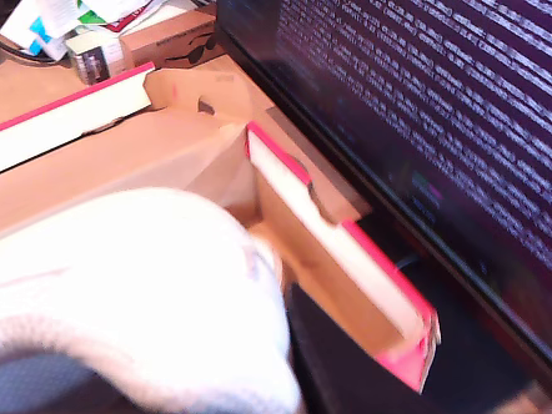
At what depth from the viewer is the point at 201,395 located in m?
0.07

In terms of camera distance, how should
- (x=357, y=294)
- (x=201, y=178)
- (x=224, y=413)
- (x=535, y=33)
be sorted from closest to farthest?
(x=224, y=413) → (x=535, y=33) → (x=357, y=294) → (x=201, y=178)

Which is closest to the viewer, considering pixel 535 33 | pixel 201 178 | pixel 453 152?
pixel 535 33

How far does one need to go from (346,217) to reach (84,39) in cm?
39.9

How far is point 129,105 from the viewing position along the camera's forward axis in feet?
1.96

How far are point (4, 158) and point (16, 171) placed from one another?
1.7 centimetres

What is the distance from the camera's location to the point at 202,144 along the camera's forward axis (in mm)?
436

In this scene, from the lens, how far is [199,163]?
436mm

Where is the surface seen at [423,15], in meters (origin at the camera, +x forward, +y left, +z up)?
(0.297, -0.078, 0.101)

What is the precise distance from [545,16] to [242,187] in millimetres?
279

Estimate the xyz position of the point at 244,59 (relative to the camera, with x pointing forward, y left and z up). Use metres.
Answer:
(0.486, 0.028, 0.129)

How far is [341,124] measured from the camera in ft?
1.30

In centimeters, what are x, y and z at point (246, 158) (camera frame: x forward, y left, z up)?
(45.2, 2.4, 3.9)

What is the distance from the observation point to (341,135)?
40.0 cm

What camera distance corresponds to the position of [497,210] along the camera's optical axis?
301mm

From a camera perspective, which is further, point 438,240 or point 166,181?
point 166,181

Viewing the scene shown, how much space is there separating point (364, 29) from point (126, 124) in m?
0.32

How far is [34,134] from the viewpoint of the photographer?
0.55 meters

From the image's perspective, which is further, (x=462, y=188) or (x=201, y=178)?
(x=201, y=178)

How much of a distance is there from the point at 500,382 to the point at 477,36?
26.9cm

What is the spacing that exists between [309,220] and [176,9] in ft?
1.26

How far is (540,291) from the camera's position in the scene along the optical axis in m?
0.29

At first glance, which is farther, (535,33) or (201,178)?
(201,178)
